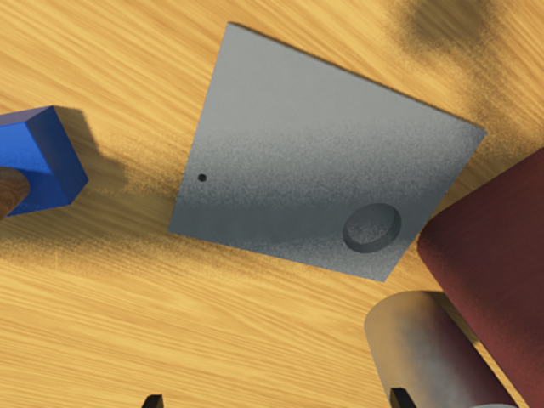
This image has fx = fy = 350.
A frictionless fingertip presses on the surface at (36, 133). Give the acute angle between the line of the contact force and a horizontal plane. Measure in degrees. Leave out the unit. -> 1
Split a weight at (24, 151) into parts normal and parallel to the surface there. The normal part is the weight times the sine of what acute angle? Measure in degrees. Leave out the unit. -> 90
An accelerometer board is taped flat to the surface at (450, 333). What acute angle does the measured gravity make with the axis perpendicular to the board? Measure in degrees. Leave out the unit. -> 88
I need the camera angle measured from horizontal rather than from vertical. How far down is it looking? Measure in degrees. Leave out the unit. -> 59
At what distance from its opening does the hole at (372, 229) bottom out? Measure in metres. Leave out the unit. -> 0.01
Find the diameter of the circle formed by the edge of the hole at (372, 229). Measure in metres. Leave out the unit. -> 0.04
